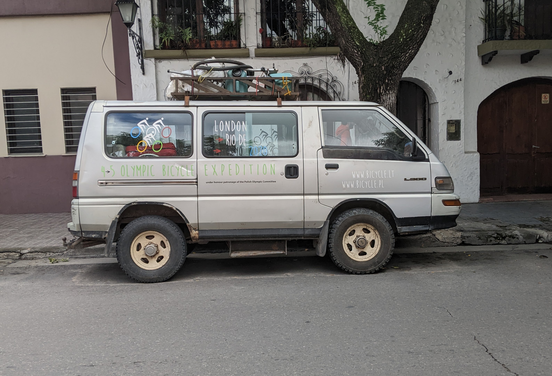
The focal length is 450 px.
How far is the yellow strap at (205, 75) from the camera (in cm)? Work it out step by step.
Edges: (209, 70), (199, 82)
Actual span ≈ 19.5 cm
Span in pixels = √((209 - 199)² + (82 - 70)²) = 16 px
Distance = focal length · actual span / span in pixels = 450 · 19.5 / 16 = 548.4 cm
